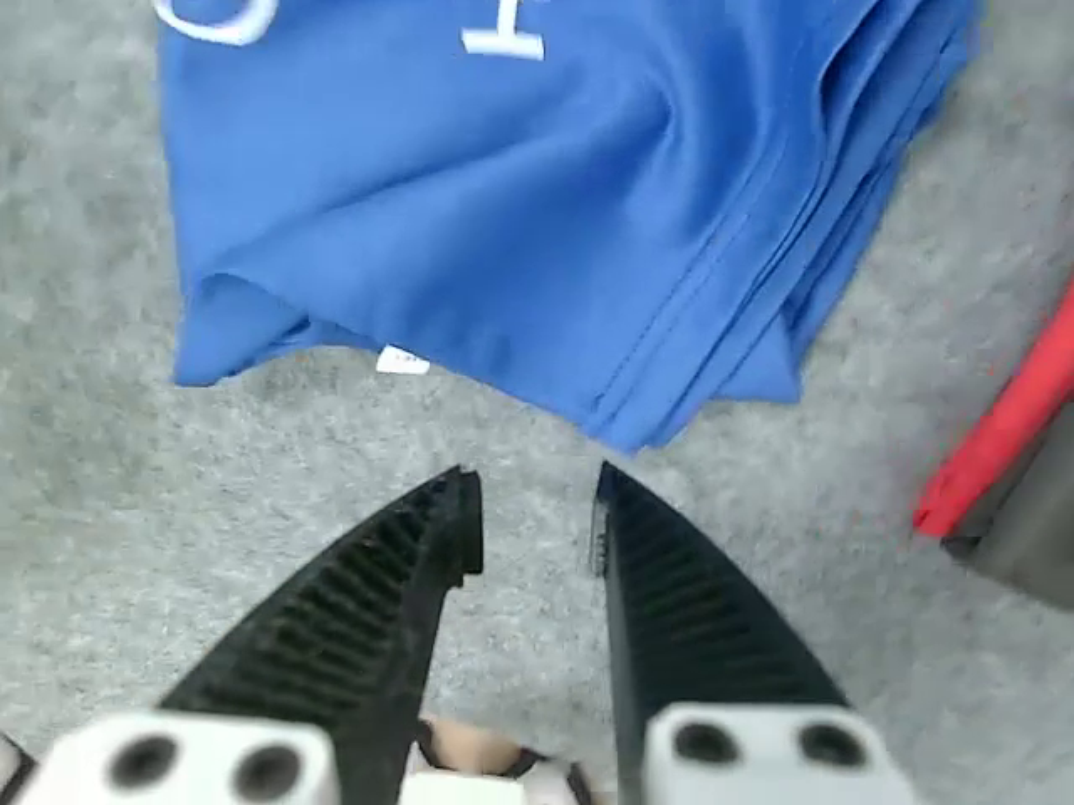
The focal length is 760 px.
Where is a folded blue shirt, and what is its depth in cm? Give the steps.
Position in the image: (505, 218)
Opposite edges: (175, 226), (876, 226)
Size in pixels = 876 - 175 = 701 px
True size: about 18.0 cm
Distance from the camera = focal length * true size / size in pixels = 760 * 18.0 / 701 = 19.5 cm
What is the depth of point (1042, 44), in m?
0.183
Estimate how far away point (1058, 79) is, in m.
0.186
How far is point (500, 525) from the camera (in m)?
0.243
